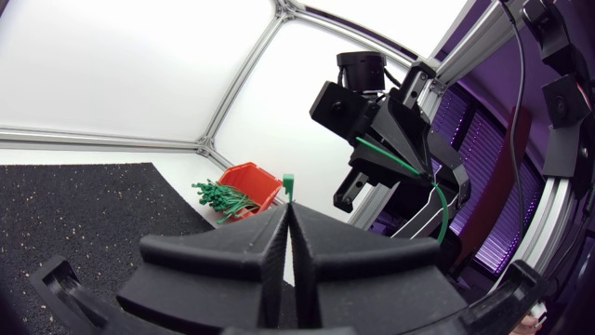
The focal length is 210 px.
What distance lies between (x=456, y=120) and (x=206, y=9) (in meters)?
2.838

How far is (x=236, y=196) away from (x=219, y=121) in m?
0.470

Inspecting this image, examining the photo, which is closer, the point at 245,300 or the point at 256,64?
the point at 245,300

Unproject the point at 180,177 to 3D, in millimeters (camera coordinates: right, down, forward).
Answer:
(-342, 81, 605)

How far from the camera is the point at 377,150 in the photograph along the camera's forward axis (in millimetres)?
146

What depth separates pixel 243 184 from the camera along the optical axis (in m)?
0.742

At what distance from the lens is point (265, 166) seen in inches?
33.83

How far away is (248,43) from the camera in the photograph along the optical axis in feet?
2.671

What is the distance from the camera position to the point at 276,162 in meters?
0.846

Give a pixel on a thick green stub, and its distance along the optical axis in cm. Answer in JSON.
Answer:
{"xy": [289, 182], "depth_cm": 11.0}

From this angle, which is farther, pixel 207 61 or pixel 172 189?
pixel 207 61

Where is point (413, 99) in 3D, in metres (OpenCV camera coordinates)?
(0.112, -0.047, 0.162)

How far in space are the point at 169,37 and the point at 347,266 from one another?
2.251 ft

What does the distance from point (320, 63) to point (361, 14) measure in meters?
0.268

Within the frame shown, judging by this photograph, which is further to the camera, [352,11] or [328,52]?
[328,52]

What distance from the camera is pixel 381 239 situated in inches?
1.84

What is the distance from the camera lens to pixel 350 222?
0.724m

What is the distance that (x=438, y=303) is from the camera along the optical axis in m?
0.024
